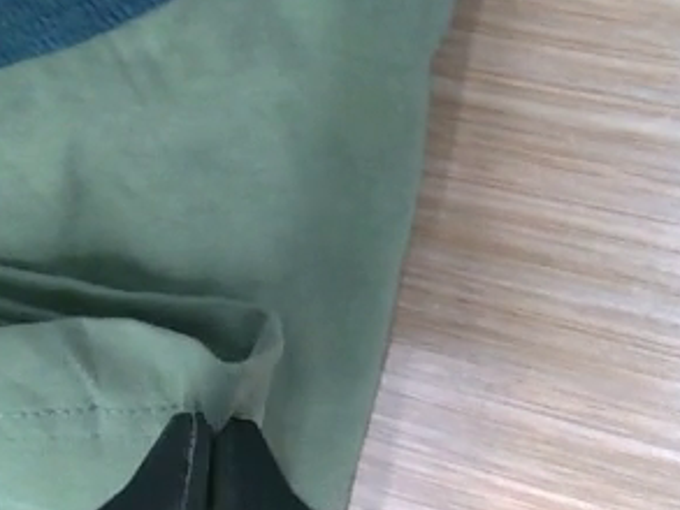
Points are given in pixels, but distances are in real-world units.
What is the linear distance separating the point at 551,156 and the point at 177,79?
2.33 inches

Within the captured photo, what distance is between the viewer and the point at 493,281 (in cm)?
15.7

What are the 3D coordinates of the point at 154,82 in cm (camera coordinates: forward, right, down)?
(14.1, -2.9, -2.7)

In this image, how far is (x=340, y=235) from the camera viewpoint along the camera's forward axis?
0.151 m

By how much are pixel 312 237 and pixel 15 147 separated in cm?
5.1

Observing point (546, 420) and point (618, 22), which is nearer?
point (618, 22)

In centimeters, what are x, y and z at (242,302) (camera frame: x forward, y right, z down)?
(15.4, -1.7, 0.8)

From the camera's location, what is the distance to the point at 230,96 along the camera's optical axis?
0.142 metres

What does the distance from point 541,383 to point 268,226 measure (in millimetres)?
55

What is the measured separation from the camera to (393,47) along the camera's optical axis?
140 millimetres

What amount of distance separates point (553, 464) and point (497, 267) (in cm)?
3.9

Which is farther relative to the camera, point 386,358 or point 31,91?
point 386,358

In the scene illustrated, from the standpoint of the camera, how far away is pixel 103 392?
0.156 m

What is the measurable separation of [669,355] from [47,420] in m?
0.108

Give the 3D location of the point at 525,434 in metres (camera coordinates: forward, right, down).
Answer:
(0.166, 0.033, 0.032)

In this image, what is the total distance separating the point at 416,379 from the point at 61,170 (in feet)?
0.239

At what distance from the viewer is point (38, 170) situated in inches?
5.81

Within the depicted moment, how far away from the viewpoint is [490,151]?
150 millimetres

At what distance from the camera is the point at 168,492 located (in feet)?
0.341

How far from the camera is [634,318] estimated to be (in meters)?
0.154

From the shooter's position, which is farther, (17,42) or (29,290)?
(29,290)
